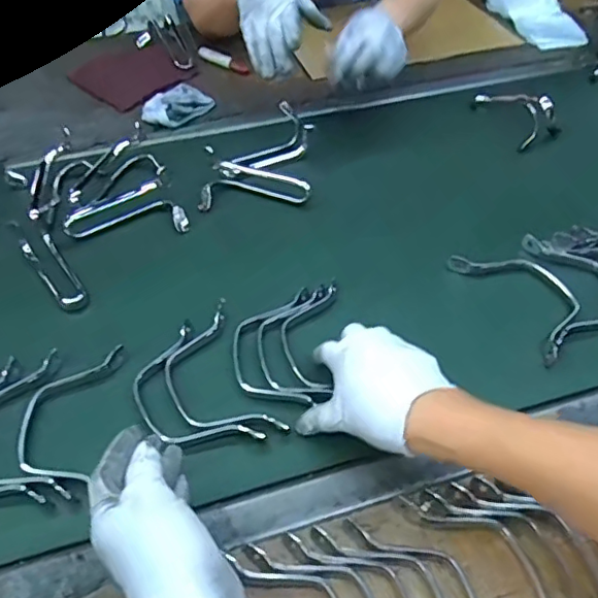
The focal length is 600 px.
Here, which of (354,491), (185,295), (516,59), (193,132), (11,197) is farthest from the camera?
(516,59)

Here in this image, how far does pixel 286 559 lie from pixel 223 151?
0.53 metres

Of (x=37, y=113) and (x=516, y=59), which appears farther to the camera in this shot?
(x=516, y=59)

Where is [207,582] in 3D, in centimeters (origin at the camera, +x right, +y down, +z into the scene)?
(-4.6, 14.3, 30.4)

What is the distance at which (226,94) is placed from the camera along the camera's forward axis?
2.878 ft

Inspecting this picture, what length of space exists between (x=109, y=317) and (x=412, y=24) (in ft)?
1.98

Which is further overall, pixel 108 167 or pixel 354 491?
pixel 108 167

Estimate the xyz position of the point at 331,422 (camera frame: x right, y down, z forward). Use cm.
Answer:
(2.5, 9.4, 45.8)

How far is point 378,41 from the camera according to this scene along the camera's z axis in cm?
69.3

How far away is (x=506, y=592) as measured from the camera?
1.368ft

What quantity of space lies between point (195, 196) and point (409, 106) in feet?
1.17

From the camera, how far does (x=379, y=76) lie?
72.1cm

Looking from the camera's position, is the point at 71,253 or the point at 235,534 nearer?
the point at 235,534

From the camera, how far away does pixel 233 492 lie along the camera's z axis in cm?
45.9

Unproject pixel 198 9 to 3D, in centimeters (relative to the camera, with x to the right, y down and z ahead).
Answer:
(-15.5, -44.5, 92.6)

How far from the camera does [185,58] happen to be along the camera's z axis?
93.5cm

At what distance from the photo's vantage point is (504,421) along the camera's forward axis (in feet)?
1.25

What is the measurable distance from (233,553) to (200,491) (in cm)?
5.1

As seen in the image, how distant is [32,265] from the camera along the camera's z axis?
620 millimetres

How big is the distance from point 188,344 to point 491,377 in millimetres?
271

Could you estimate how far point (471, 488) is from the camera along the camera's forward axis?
17.81 inches

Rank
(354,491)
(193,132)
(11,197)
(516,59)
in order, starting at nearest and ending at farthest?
(354,491) < (11,197) < (193,132) < (516,59)

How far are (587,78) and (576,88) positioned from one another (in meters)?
0.02
